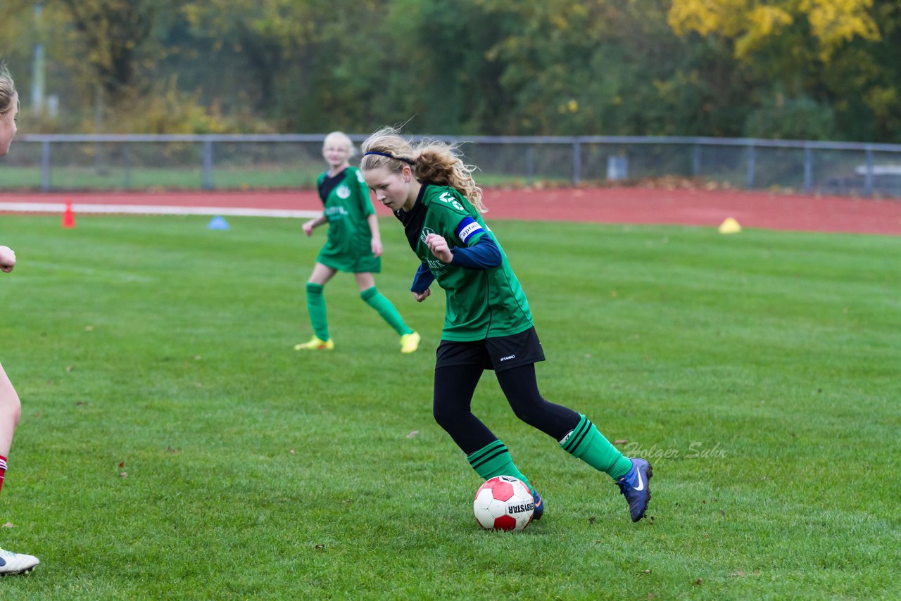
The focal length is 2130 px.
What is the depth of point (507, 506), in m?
9.484
